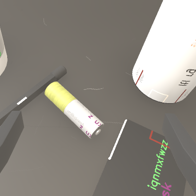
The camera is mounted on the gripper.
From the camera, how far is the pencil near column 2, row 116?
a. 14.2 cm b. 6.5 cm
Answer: a
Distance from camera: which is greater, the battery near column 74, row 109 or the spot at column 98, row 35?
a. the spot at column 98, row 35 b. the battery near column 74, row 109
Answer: a
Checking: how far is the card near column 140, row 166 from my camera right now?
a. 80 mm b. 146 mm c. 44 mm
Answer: b
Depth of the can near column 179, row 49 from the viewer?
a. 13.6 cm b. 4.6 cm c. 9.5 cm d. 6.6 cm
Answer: a
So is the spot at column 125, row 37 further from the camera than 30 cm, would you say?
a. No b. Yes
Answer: a
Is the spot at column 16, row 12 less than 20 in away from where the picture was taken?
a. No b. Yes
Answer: b
